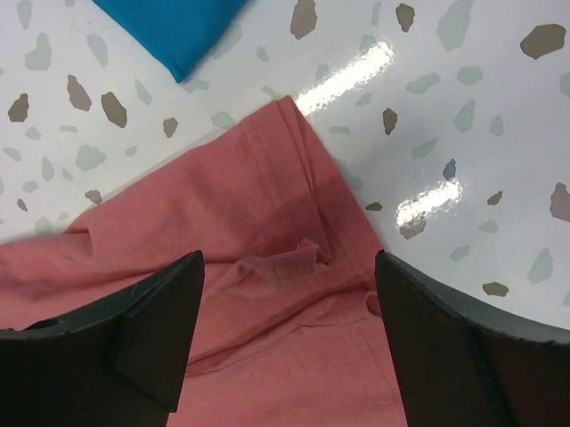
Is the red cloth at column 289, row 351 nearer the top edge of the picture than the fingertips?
no

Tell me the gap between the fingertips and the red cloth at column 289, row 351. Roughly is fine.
9 centimetres

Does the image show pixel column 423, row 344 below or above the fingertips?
below

